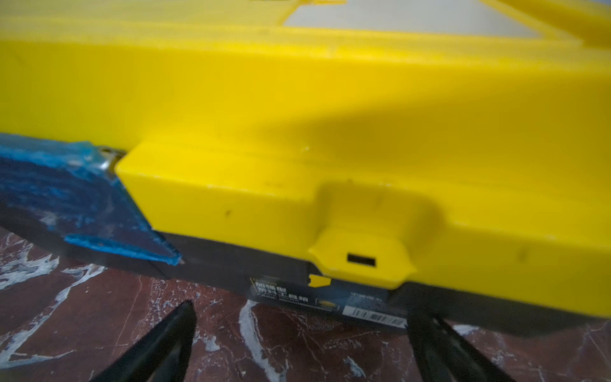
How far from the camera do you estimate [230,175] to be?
0.056 metres

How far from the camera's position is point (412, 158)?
5.0cm

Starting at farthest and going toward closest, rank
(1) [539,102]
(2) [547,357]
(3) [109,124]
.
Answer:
(2) [547,357] > (3) [109,124] > (1) [539,102]

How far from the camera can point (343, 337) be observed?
0.165 meters

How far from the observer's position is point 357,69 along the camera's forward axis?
0.043 m

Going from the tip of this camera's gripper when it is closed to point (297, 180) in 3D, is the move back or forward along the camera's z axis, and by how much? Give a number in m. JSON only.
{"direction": "back", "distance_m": 0.041}

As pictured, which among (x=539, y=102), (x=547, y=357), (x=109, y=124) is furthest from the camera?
(x=547, y=357)

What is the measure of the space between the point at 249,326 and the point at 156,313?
0.261 ft

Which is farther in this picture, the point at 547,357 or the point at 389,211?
the point at 547,357

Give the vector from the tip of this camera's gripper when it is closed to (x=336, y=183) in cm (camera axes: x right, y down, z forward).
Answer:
(0.8, -5.2, -4.0)

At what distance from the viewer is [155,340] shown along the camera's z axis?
0.071 m

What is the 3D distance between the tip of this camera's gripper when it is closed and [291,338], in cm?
9.1

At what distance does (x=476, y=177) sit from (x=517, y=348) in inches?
7.87

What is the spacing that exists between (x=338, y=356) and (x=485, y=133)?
171 millimetres

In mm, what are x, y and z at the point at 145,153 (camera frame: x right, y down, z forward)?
(-45, -9, 62)

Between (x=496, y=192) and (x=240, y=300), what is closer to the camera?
(x=496, y=192)

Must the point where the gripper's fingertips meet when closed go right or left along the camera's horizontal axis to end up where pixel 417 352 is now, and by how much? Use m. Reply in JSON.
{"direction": "right", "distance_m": 0.047}

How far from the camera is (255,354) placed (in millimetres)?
159

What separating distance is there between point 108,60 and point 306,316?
0.184 metres

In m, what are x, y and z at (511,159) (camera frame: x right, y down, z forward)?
(0.045, -0.006, 0.046)

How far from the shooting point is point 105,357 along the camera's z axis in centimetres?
15.9

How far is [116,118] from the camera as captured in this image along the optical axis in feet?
0.204

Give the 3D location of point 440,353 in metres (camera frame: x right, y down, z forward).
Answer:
(0.049, 0.055, 0.075)

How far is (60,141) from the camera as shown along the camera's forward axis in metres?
0.071

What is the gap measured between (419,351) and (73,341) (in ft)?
0.797

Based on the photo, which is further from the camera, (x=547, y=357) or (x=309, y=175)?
(x=547, y=357)

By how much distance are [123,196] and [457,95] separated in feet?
0.317
